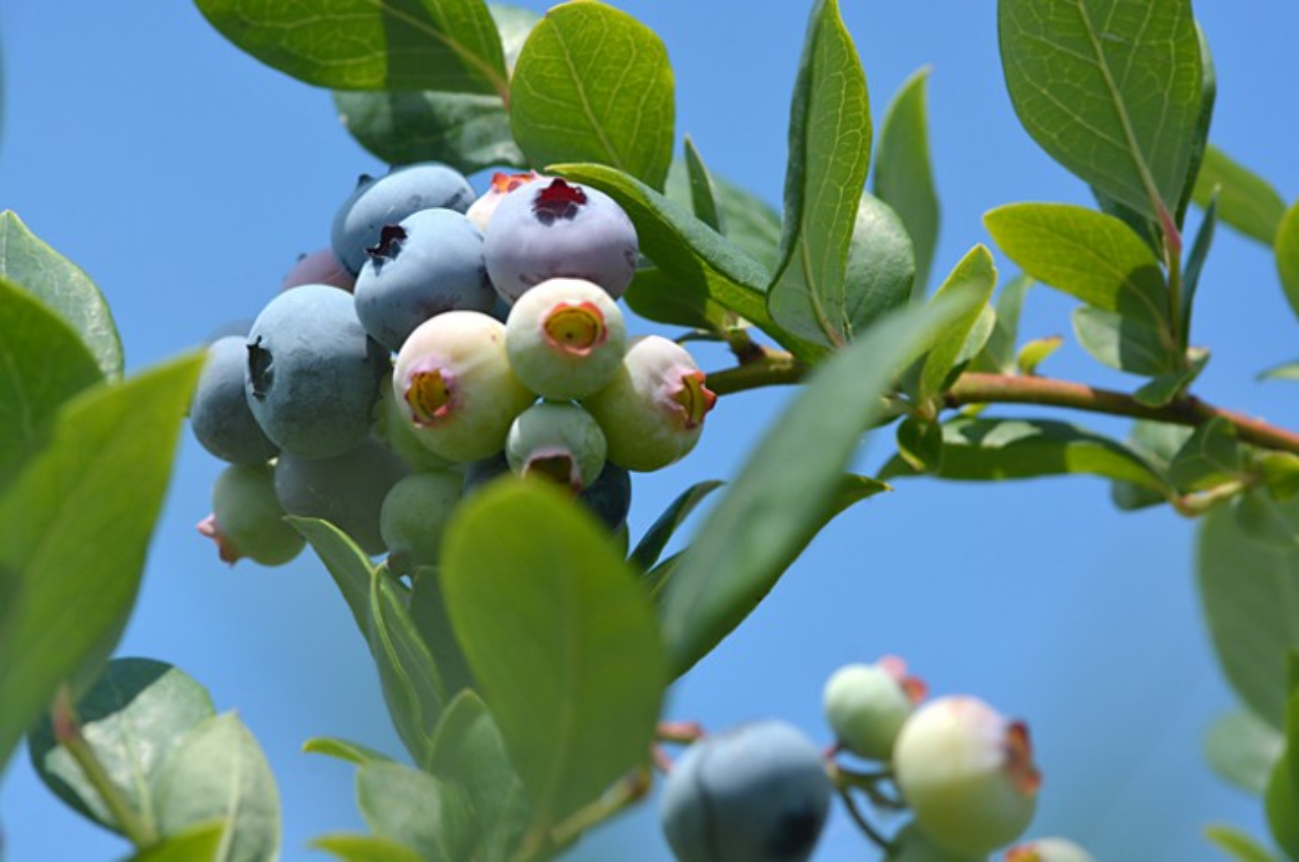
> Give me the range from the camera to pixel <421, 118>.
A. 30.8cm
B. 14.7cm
A
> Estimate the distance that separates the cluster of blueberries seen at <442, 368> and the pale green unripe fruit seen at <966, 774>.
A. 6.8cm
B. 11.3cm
A
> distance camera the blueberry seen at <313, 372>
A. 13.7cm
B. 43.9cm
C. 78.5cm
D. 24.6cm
D
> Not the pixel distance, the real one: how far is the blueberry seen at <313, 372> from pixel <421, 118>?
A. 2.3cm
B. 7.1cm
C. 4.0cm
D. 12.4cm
B
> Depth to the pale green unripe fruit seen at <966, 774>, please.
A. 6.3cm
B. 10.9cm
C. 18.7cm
C
